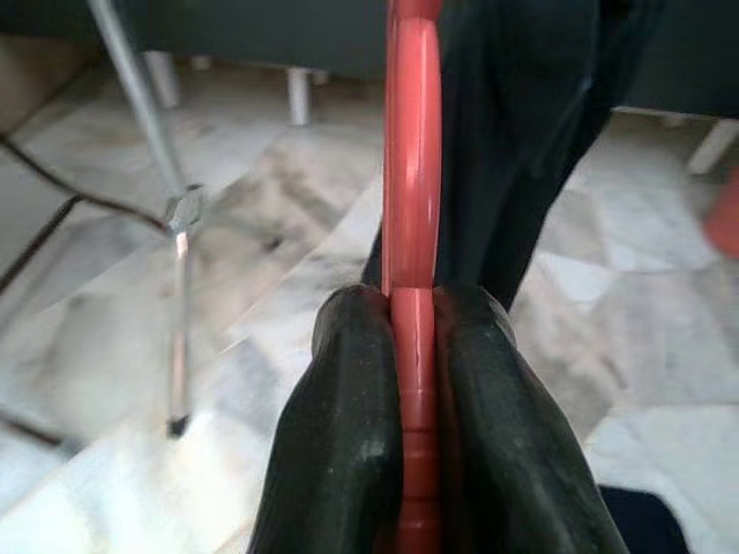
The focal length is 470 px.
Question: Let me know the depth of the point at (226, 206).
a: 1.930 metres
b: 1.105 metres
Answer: b

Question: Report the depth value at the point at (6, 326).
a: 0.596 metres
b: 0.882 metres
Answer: b

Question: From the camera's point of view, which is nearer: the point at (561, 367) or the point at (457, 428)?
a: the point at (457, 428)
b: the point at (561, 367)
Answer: a

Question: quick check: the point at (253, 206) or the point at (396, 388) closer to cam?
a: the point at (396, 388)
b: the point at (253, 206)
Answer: a

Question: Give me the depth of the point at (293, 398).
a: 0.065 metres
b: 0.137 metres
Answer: a

